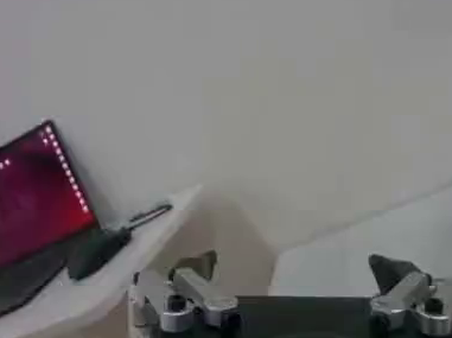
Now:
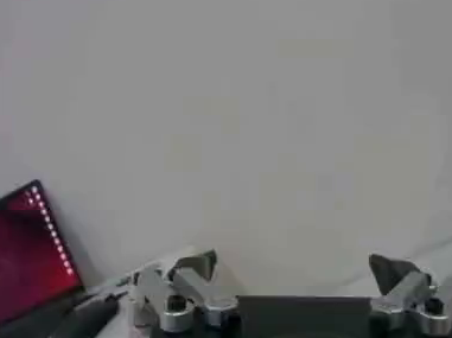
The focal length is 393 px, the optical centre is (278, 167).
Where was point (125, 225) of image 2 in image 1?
[136, 164]
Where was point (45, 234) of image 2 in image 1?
[60, 173]
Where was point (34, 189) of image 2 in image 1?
[48, 129]
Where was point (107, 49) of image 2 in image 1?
out of view
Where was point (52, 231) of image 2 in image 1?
[67, 170]
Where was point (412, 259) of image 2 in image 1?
[420, 198]
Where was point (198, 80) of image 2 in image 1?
[206, 14]
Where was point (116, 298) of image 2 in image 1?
[128, 229]
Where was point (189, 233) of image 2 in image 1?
[199, 171]
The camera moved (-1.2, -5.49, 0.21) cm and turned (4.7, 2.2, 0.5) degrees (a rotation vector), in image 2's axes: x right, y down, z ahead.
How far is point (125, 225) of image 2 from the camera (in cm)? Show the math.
Match in image 1: (136, 164)
Lens distortion: small
Without the rotation = (136, 164) rotated by (-4.7, -2.2, -0.5) degrees = (118, 198)
Parallax in y = 198 − 225 = -27 px
Pixels from centre = 198 − 167 = 31 px
Depth = (focal length × move down − pixels from centre × move ahead) ÷ parallax = (393 × (-5.49) − 31 × 0.21) ÷ (-27) = (-2157.57 − 6.51) ÷ (-27) = -2164.08 ÷ (-27) = 80.2 cm
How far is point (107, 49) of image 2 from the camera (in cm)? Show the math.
Match in image 1: out of view, so can't triangulate
Depth ≈ 71.5 cm
